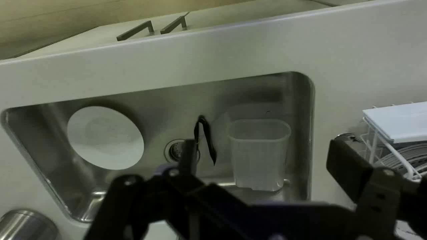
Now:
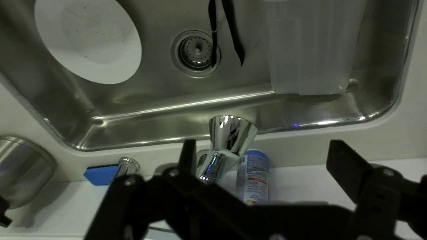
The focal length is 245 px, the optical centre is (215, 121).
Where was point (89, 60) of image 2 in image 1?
[100, 152]
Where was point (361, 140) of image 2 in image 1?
hidden
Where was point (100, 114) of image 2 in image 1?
[100, 190]
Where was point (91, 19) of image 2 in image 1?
[110, 128]
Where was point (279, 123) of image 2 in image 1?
hidden
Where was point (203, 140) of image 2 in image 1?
hidden
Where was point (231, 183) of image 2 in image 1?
out of view
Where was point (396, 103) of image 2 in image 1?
[309, 202]
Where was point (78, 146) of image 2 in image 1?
[80, 218]
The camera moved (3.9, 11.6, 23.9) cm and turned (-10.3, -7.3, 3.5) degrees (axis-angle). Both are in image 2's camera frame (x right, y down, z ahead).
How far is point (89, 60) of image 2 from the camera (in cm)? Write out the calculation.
In image 1: (100, 152)
Lens distortion: small
Without the rotation = (100, 152) rotated by (10.3, 7.3, -3.5) degrees = (138, 113)
Parallax in y = 113 − 60 = 53 px
Pixels from centre = 113 − 121 = -8 px
Depth = (focal length × move down − pixels from centre × move ahead) ÷ parallax = (245 × 11.6 − (-8) × 23.9) ÷ 53 = (2842 − (-191.2)) ÷ 53 = 3033.2 ÷ 53 = 57.2 cm
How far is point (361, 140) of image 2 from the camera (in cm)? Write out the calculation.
In image 1: hidden, so can't triangulate
Estimated depth ≈ 47.6 cm
